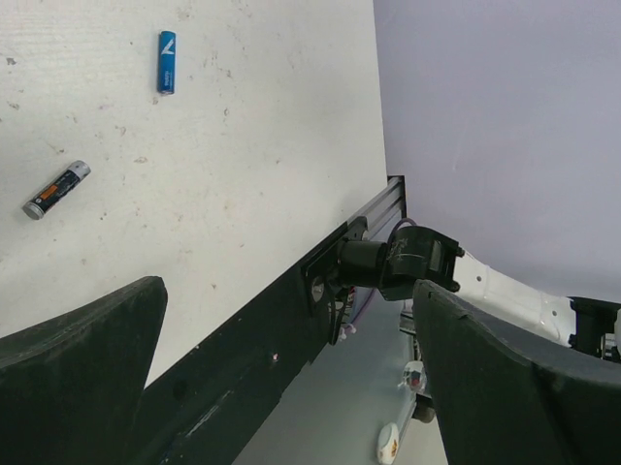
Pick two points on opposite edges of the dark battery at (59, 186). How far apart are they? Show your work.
True size ~ 4.2 cm
Endpoints: (28, 215), (84, 163)
Size in the image = sqrt((84 - 28)**2 + (215 - 163)**2) = 76 px
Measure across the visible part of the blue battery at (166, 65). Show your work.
True size ~ 4.4 cm
Endpoints: (166, 31), (166, 93)
Size in the image = 93 - 31 = 62 px
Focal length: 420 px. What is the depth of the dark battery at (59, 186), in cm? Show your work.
Depth = focal length * true size / size in the image = 420 * 4.2 / 76 = 23.2 cm
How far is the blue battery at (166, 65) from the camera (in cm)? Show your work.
Depth = focal length * true size / size in the image = 420 * 4.4 / 62 = 29.8 cm
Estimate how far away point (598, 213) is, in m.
0.664
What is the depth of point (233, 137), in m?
0.373
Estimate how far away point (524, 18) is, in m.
0.619
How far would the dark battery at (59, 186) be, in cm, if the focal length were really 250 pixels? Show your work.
Depth = focal length * true size / size in the image = 250 * 4.2 / 76 = 13.8 cm
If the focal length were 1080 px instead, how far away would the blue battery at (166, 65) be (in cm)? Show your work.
Depth = focal length * true size / size in the image = 1080 * 4.4 / 62 = 76.6 cm
